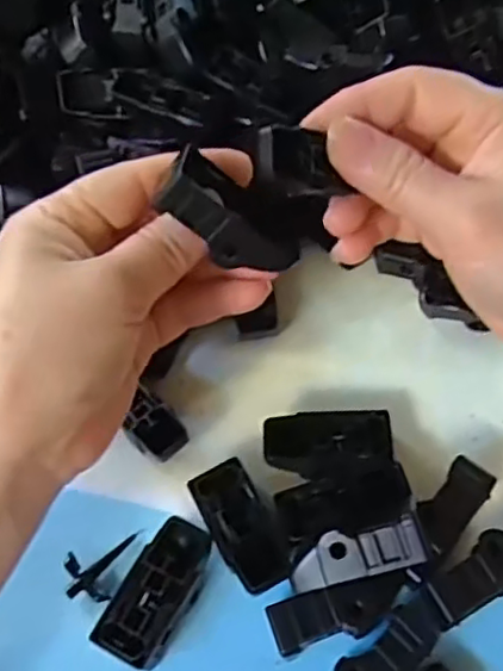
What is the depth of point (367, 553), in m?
0.246
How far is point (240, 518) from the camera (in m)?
0.267
